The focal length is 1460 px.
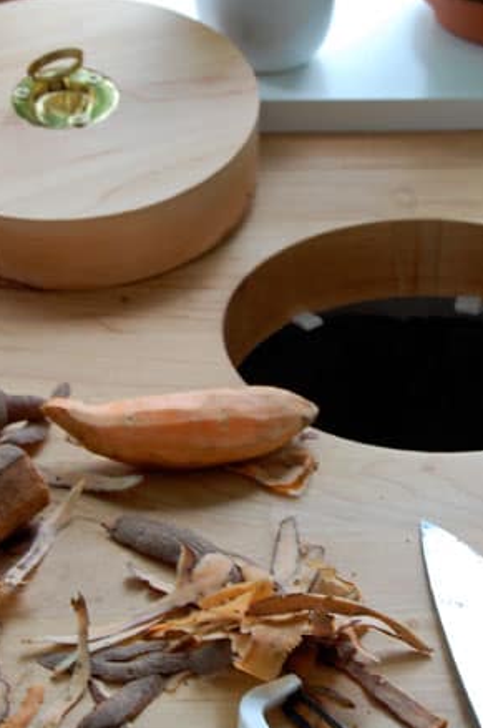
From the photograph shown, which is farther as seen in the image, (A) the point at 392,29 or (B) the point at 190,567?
(A) the point at 392,29

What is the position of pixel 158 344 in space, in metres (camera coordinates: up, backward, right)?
(0.01, -0.86, -0.05)

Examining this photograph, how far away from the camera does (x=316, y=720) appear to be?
660mm

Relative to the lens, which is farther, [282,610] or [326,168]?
[326,168]

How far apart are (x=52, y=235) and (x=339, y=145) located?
25 cm

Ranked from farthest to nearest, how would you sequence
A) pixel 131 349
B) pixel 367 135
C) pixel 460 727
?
pixel 367 135
pixel 131 349
pixel 460 727

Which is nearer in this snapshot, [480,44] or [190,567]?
[190,567]

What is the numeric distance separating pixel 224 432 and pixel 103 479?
0.23ft

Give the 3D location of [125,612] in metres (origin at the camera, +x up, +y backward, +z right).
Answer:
(-0.12, -0.71, -0.06)

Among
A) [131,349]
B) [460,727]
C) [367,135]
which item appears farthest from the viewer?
[367,135]

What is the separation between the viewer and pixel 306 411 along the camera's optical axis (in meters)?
0.79

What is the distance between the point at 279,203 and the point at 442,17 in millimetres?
233

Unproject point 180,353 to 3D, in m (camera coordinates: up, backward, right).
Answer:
(0.01, -0.85, -0.04)

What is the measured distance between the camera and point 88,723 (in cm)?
65

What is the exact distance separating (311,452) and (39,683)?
0.20 meters

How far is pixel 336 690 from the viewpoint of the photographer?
0.67 meters

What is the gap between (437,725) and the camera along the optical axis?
65 centimetres

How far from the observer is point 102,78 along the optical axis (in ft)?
3.17

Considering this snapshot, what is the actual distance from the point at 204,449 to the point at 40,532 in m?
0.10

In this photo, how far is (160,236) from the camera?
89cm

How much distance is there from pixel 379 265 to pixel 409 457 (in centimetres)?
23

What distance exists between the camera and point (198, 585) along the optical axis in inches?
27.9

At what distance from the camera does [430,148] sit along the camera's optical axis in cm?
102
